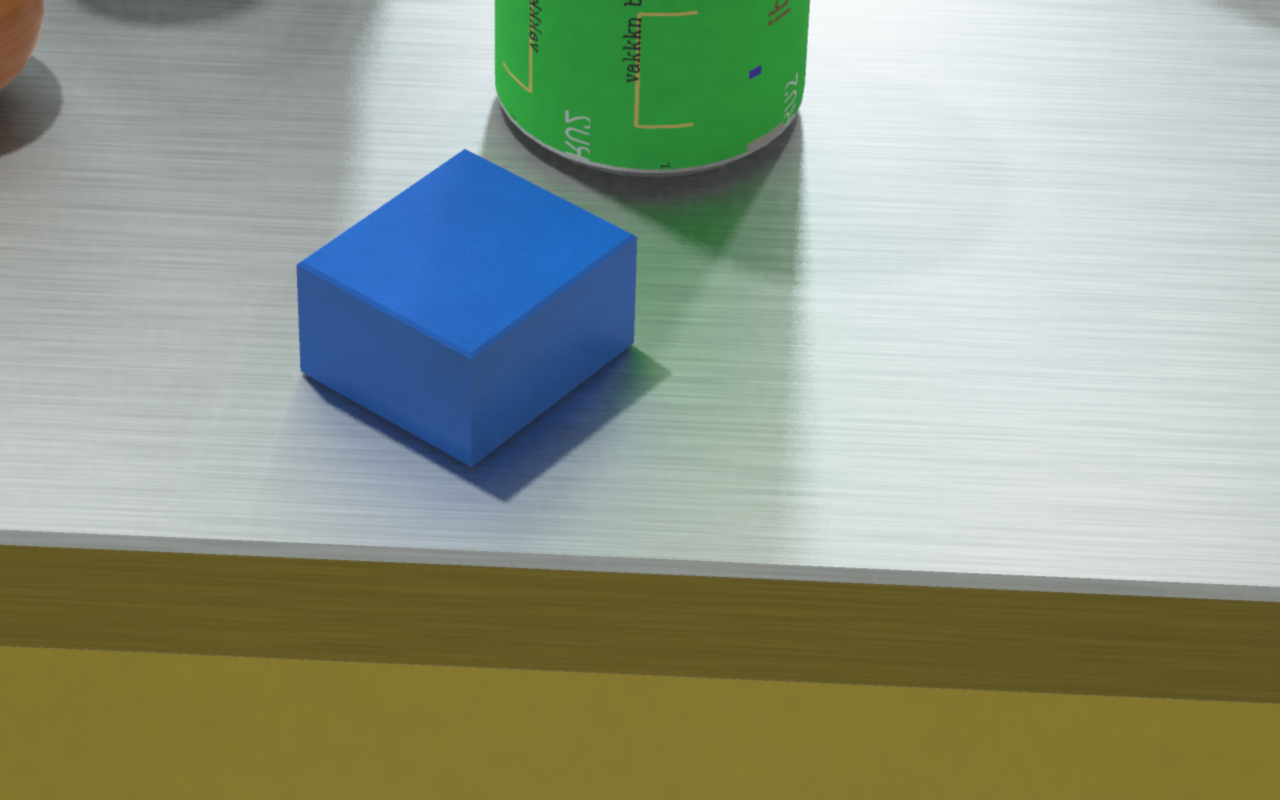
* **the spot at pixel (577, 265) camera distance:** 30.3 inches
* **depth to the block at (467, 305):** 29.9 inches
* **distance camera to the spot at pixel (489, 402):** 29.9 inches
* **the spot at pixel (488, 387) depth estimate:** 29.8 inches
